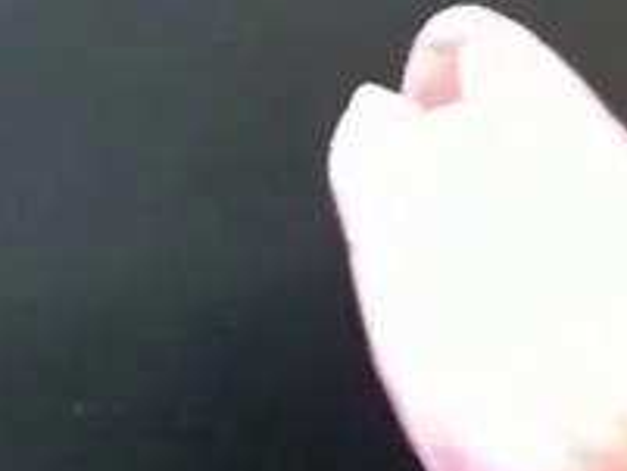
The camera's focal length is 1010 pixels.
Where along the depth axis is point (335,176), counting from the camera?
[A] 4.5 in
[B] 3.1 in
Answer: B
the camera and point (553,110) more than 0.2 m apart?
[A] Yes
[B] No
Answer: B
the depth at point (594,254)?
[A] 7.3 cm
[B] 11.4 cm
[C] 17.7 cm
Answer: A
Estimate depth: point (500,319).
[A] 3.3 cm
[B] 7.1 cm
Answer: B
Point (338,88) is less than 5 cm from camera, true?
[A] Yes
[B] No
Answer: B
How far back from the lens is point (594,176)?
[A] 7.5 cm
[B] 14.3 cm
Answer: A
